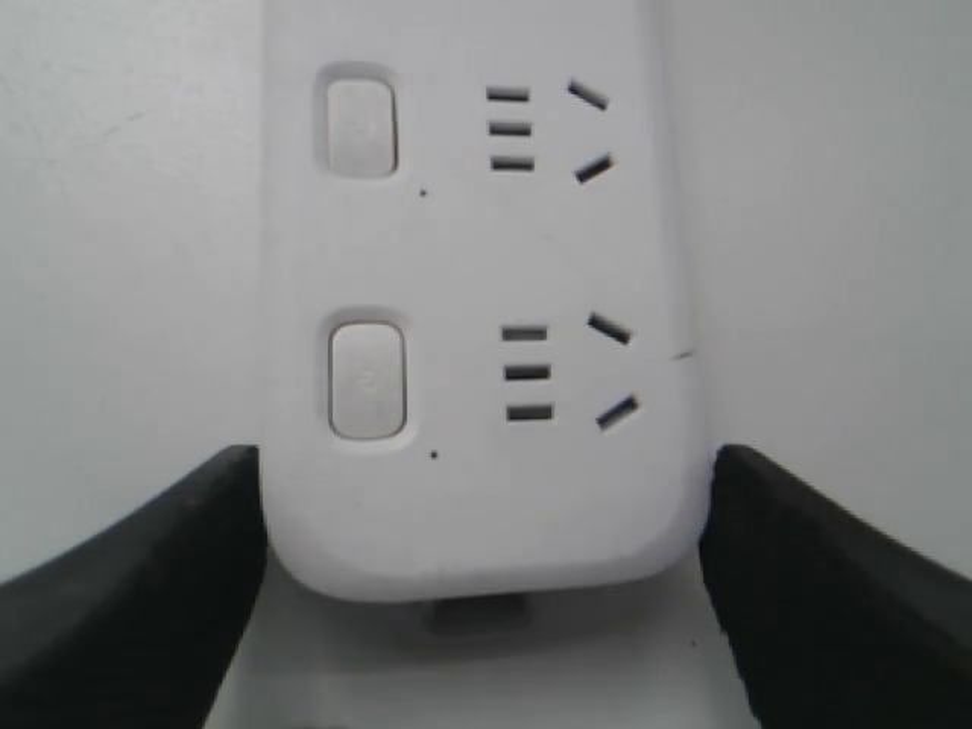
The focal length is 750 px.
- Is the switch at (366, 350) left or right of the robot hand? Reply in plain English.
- For alignment with the switch at (366, 350), the direction of travel is left.
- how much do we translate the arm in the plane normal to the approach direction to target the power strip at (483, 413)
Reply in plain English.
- To line the gripper up with the power strip, it should move 0.1 inches left and 0.8 inches up.
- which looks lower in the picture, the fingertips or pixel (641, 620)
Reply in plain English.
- In the picture, pixel (641, 620) appears lower than the fingertips.
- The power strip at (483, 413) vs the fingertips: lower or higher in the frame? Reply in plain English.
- The power strip at (483, 413) is higher in the frame.
